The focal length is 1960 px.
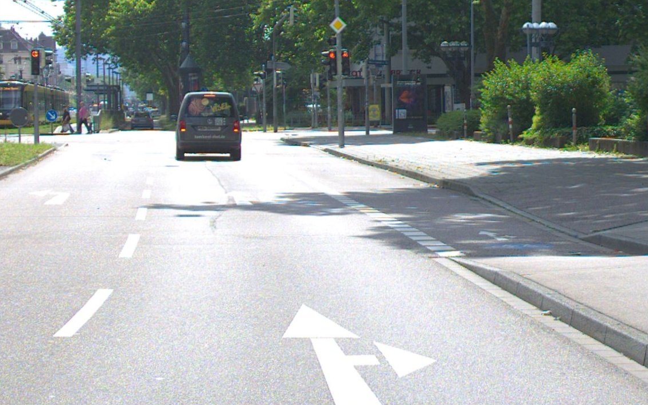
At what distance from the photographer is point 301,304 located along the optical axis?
1455 centimetres

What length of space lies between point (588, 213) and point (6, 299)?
11597 mm

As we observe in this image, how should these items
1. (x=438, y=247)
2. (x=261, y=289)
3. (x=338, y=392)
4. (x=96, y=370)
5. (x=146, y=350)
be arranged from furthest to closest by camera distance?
(x=438, y=247), (x=261, y=289), (x=146, y=350), (x=96, y=370), (x=338, y=392)

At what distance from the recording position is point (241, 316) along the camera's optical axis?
13.8 m

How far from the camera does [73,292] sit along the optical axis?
599 inches

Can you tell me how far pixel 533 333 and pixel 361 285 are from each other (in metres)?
3.26

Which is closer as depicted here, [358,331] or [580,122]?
[358,331]

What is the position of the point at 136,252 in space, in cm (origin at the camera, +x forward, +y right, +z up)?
(1889, -179, -47)

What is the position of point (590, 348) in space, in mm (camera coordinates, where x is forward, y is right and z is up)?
(12100, 1648, -896)

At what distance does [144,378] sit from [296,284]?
17.9ft

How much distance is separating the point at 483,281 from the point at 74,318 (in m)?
4.17

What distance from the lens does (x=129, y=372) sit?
10.9m

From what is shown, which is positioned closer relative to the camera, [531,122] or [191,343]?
[191,343]

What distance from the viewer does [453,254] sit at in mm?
18916

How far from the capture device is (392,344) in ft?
40.0

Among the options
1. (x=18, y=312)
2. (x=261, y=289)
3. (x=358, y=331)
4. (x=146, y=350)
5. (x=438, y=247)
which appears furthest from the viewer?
(x=438, y=247)

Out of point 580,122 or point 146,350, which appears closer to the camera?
point 146,350

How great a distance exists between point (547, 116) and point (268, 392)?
4919 cm

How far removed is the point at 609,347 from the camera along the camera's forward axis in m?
12.2

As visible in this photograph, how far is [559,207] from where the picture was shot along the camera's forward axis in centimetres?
2649

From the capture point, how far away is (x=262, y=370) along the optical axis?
1118 centimetres

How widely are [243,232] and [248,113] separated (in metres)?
31.5

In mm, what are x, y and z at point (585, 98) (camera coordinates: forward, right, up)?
(52171, 6986, 2743)
